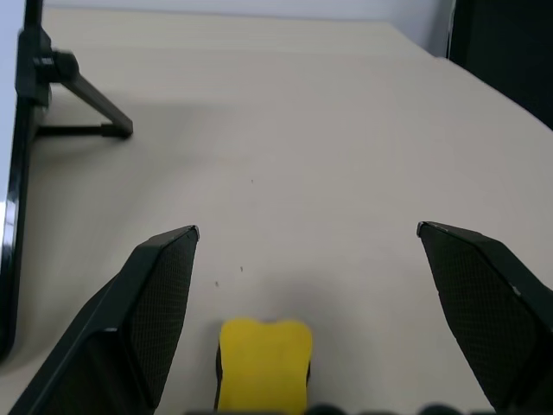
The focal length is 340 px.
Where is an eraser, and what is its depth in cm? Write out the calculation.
Location: (263, 362)
Opposite edges: (216, 364), (309, 368)
Apparent size = √((309 - 216)² + (368 - 364)²) = 93 px
True size ≈ 3.3 cm
Depth = focal length · true size / apparent size = 340 · 3.3 / 93 = 12.1 cm
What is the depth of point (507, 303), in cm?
6.6
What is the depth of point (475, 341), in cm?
7.6
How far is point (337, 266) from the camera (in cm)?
16.9
